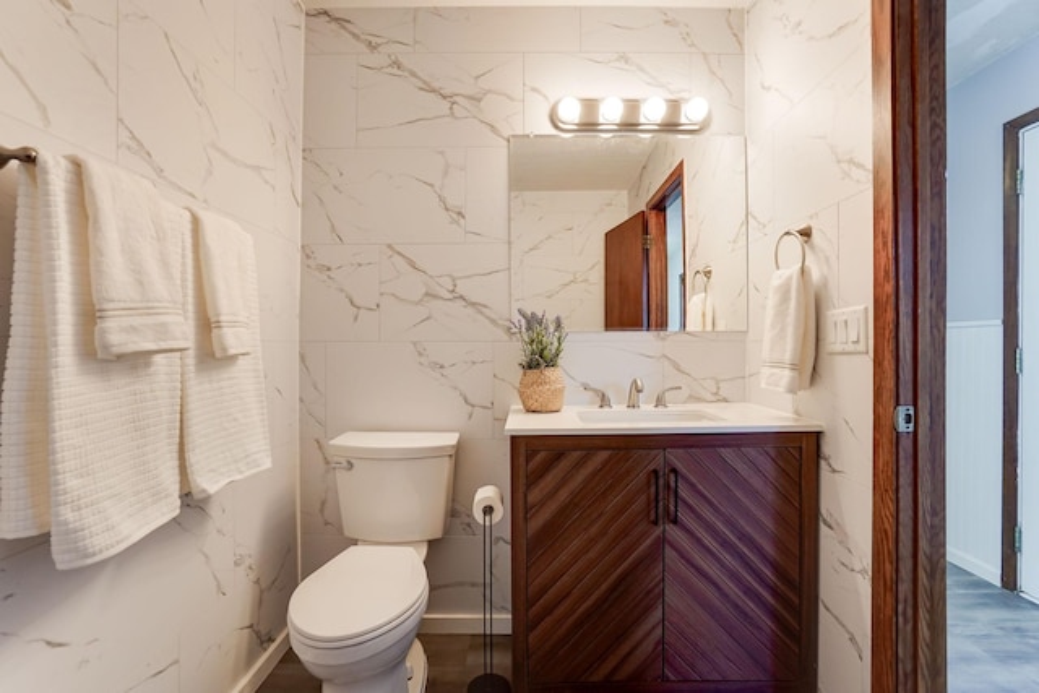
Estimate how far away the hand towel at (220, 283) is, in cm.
118.6
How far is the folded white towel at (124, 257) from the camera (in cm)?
91.0
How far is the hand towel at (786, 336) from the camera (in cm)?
143.2
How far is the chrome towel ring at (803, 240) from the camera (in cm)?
149.5
